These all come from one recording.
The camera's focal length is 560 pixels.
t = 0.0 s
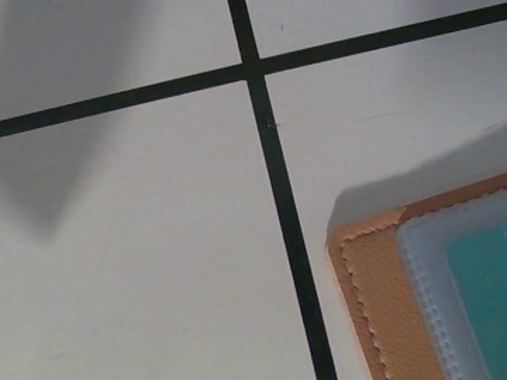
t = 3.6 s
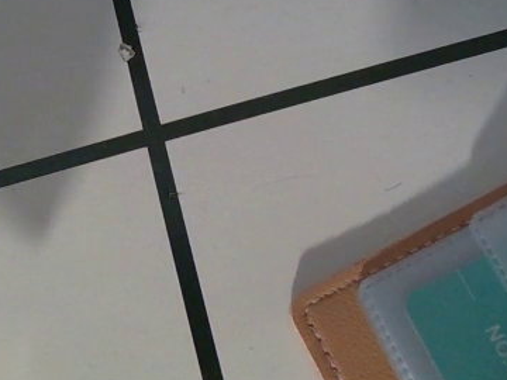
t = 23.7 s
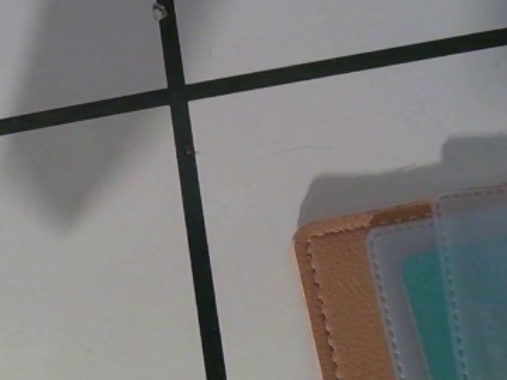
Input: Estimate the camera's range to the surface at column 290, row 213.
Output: 114 mm
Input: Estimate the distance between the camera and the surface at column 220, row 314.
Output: 110 mm
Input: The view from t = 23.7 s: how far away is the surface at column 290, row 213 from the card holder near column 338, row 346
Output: 28 mm
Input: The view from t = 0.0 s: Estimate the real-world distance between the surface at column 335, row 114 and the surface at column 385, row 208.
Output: 22 mm
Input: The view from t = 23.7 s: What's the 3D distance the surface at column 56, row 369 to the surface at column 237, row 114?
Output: 64 mm
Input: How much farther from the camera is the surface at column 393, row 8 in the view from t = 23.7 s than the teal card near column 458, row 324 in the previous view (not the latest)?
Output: 23 mm
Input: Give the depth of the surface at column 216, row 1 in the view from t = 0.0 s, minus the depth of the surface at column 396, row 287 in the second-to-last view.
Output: 22 mm
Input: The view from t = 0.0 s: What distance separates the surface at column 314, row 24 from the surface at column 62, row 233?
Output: 71 mm
